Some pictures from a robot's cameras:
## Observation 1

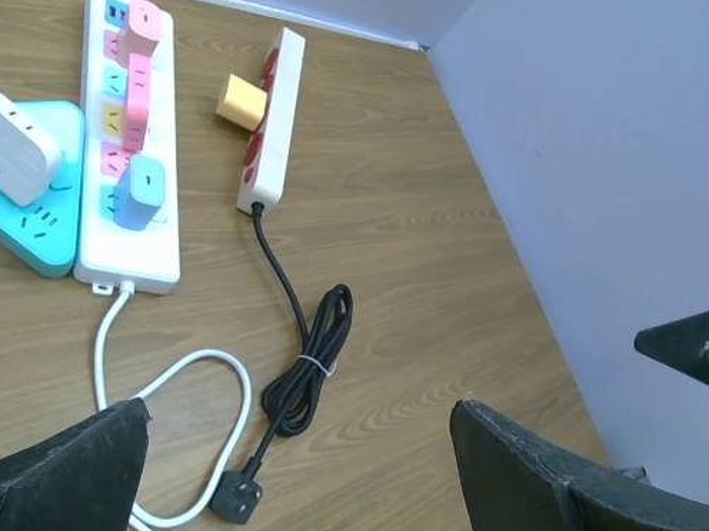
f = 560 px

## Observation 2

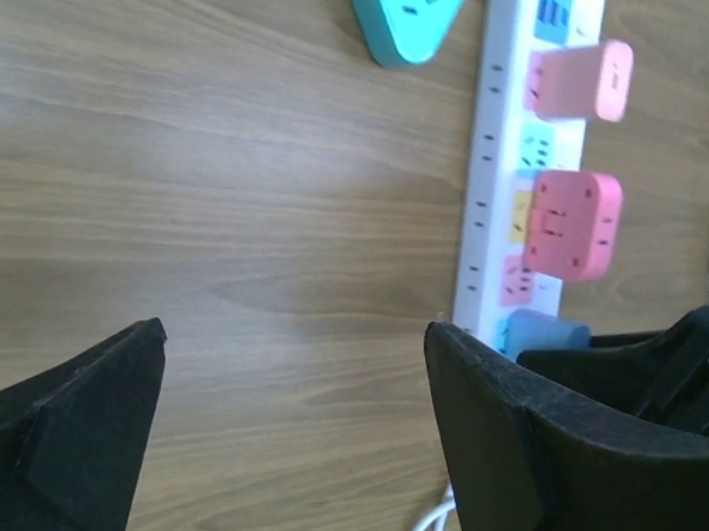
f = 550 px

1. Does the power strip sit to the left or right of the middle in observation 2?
Right
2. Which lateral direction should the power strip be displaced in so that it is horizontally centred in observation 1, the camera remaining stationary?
Right
